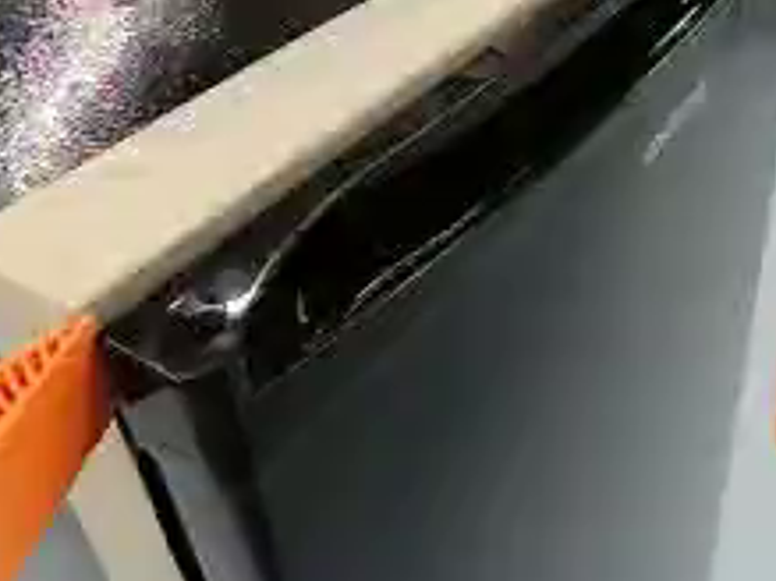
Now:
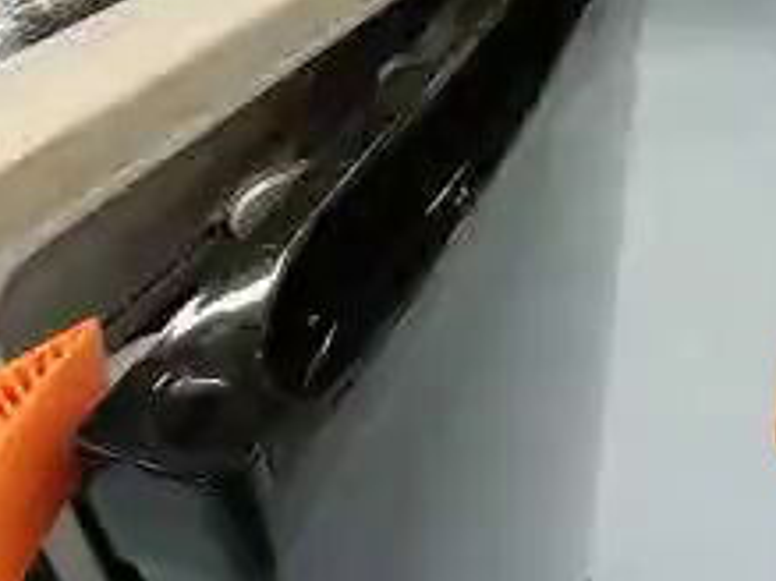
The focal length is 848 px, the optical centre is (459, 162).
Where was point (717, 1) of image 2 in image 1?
out of view
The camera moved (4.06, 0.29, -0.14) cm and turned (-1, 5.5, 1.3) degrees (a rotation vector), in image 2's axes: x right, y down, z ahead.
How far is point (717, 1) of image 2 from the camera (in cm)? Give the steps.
Same point in image 1: out of view, so can't triangulate
Depth ≈ 225.1 cm
